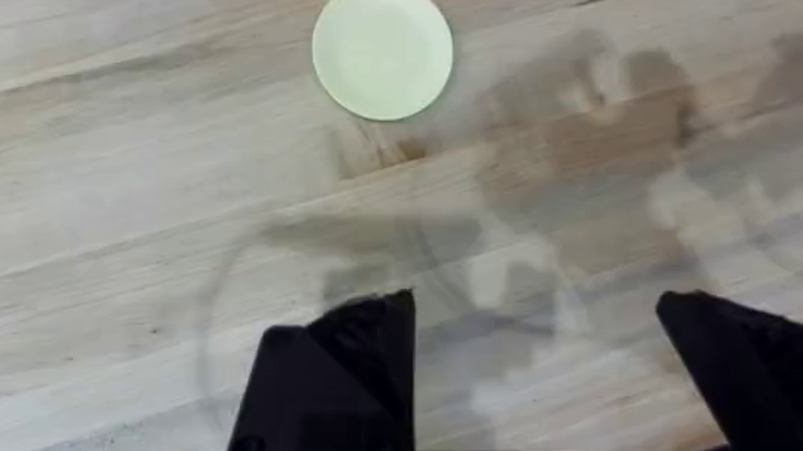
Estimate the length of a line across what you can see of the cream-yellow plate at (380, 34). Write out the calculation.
Actual size ≈ 11.3 cm
Opposite edges: (313, 55), (452, 55)
Size in the image = 452 - 313 = 139 px
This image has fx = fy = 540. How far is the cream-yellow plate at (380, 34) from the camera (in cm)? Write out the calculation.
Distance = focal length · actual size / size in the image = 540 · 11.3 / 139 = 43.9 cm
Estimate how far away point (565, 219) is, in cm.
46.7
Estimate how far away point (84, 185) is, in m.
0.43
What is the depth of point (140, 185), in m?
0.43
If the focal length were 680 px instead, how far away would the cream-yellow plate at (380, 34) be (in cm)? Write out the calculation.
Distance = focal length · actual size / size in the image = 680 · 11.3 / 139 = 55.3 cm
